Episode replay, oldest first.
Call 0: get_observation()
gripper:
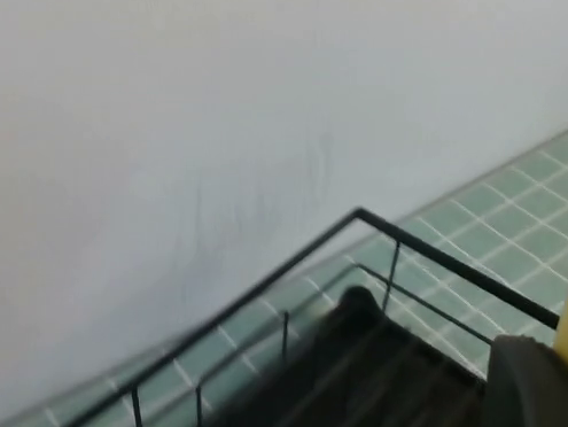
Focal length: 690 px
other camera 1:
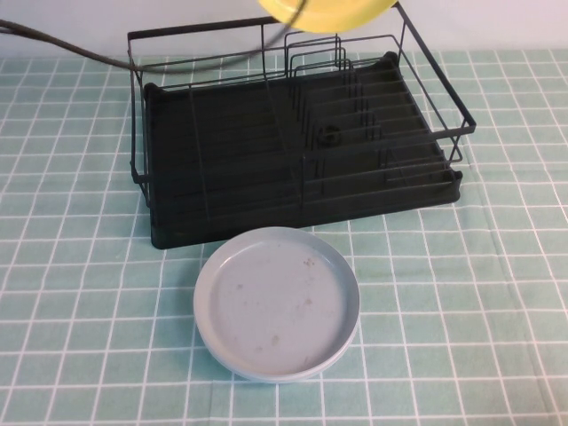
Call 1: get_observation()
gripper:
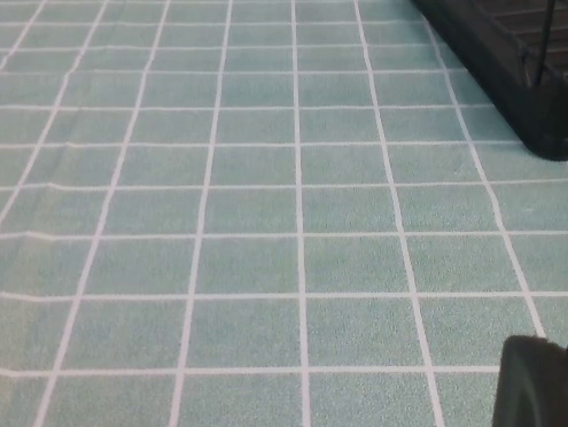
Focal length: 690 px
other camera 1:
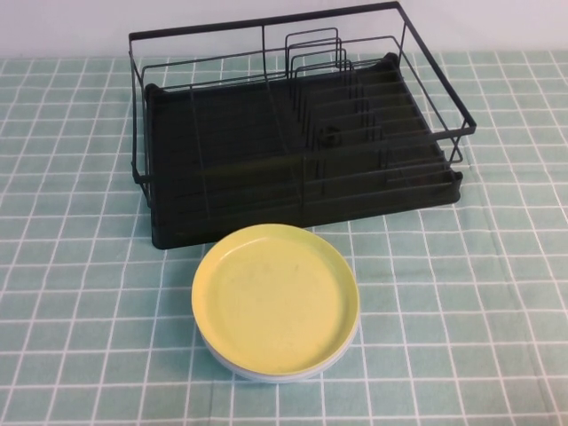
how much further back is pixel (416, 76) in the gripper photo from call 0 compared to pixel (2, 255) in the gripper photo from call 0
14.2 centimeters
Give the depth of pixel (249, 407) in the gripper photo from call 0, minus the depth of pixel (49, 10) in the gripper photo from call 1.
-8.2 centimeters
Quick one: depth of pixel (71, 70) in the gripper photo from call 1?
48.9 centimeters
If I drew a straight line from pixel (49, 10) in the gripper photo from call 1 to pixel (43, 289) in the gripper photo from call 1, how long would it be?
33.6 centimeters
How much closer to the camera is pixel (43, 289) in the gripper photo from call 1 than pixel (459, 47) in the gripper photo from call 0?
24.1 centimeters
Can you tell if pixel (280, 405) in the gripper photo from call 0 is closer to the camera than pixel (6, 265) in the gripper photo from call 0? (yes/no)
no
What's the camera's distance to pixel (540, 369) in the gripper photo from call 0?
9.7 centimeters
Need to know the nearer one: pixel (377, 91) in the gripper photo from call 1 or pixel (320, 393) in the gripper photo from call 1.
pixel (320, 393) in the gripper photo from call 1
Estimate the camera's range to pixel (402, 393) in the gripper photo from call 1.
25.9 centimeters
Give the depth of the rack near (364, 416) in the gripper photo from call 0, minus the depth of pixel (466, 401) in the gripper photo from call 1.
23.2 centimeters
